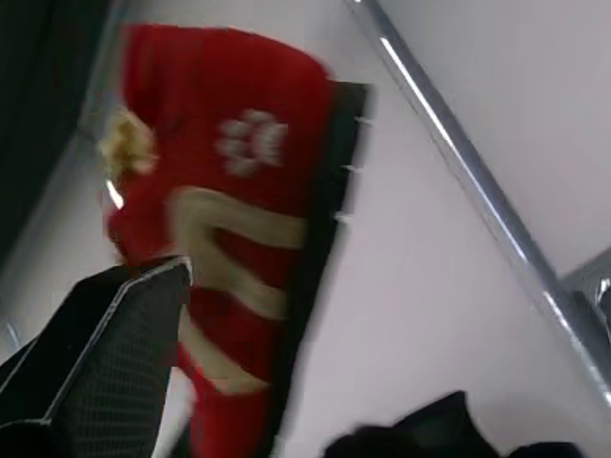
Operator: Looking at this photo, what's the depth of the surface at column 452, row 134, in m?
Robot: 1.072 m
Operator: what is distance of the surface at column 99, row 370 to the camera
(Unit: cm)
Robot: 7.3 cm
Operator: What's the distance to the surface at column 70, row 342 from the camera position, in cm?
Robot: 7.3 cm
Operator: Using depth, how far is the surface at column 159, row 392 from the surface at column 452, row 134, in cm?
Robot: 103.5 cm
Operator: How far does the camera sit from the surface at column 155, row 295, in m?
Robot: 0.093 m
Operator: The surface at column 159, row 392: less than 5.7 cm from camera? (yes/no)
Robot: no
